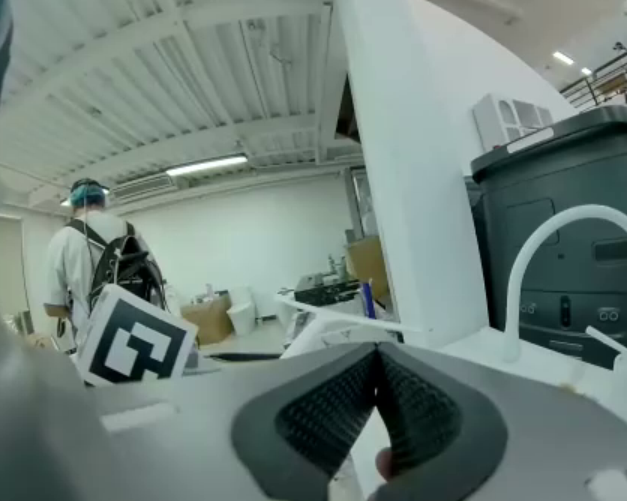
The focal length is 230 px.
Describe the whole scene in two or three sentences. A wide-angle view looks past a dark two-fingered gripper into a white-walled room with a ribbed ceiling and a long light. On the left, a person with a backpack stands facing away, and a curved white faucet and a large dark bin are on the right. Cardboard boxes and assorted clutter are in the background.
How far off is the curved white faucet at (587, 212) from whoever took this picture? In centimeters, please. 12.8 cm
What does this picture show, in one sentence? It shows a gripper's view of a bright, cluttered white room where a person wearing a backpack stands with their back to the camera.
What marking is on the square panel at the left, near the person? It has a blocky black-and-white square marker pattern.
